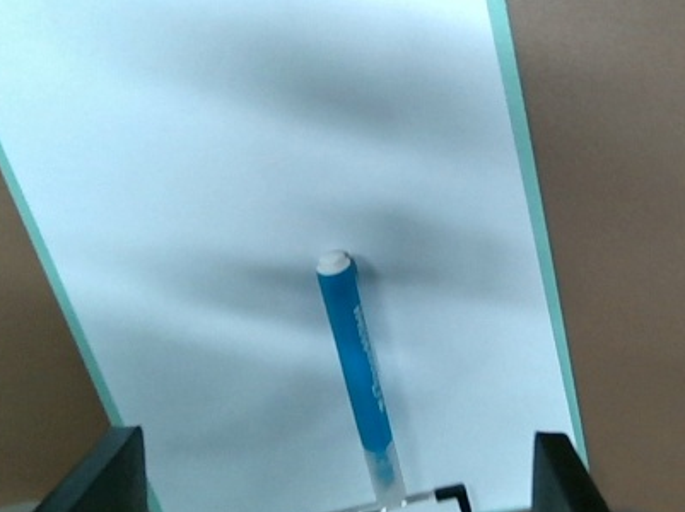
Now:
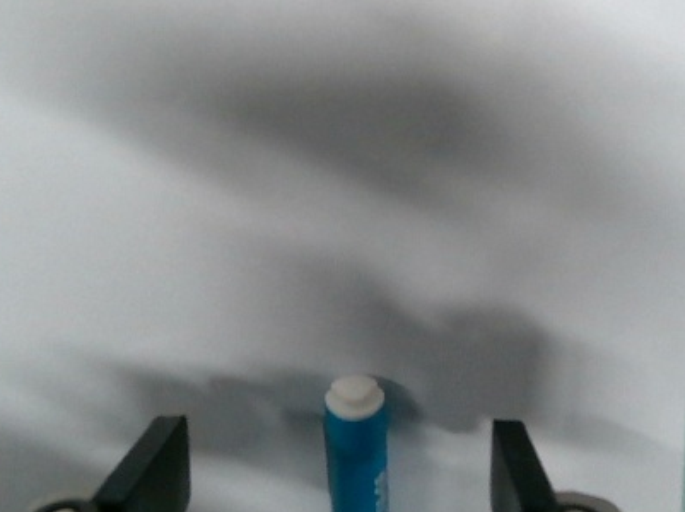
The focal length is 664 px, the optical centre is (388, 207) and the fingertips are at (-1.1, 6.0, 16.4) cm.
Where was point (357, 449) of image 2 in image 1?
[339, 291]
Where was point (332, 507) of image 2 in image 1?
[332, 330]
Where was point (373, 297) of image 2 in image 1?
[334, 204]
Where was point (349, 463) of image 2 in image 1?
[335, 301]
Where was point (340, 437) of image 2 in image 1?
[327, 287]
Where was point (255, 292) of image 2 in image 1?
[265, 210]
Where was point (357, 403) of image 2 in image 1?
[334, 265]
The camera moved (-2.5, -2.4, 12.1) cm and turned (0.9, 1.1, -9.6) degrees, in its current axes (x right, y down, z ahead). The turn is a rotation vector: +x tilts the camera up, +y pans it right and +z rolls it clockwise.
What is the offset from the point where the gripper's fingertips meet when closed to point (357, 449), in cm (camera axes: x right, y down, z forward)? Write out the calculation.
Match in image 1: (339, 291)
Lens distortion: small
Without the rotation = (339, 291) rotated by (-0.9, -1.1, 9.6) degrees = (312, 291)
Parallax in y = 291 - 449 = -158 px
Pixels from centre = 291 - 207 = 84 px
Depth = (focal length * move down - pixels from centre * move ahead) / parallax = (664 * (-2.4) - 84 * 12.1) / (-158) = (-1593.6 - 1016.4) / (-158) = -2610 / (-158) = 16.5 cm
Right of the camera = (x - centre x) * depth / focal length = (357 - 388) * 16.5 / 664 = -0.8 cm
Down from the camera = (y - centre y) * depth / focal length = (449 - 207) * 16.5 / 664 = 6.0 cm
Offset = (right, down, depth) - fingertips = (-0.8, 6.0, 16.5) - (-1.1, 6.0, 16.4) = (0.3, 0.0, 0.1) cm
Between the fingers? yes
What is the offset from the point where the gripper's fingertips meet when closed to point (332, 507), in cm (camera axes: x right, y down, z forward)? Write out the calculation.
Match in image 1: (332, 330)
Lens distortion: small
Without the rotation = (332, 330) rotated by (-0.9, -1.1, 9.6) degrees = (298, 329)
Parallax in y = 329 - 507 = -178 px
Pixels from centre = 329 - 207 = 122 px
Depth = (focal length * move down - pixels from centre * move ahead) / parallax = (664 * (-2.4) - 122 * 12.1) / (-178) = (-1593.6 - 1476.2) / (-178) = -3069.8 / (-178) = 17.2 cm
Right of the camera = (x - centre x) * depth / focal length = (332 - 388) * 17.2 / 664 = -1.5 cm
Down from the camera = (y - centre y) * depth / focal length = (507 - 207) * 17.2 / 664 = 7.8 cm
Offset = (right, down, depth) - fingertips = (-1.5, 7.8, 17.2) - (-1.1, 6.0, 16.4) = (-0.4, 1.8, 0.8) cm
Between the fingers? no
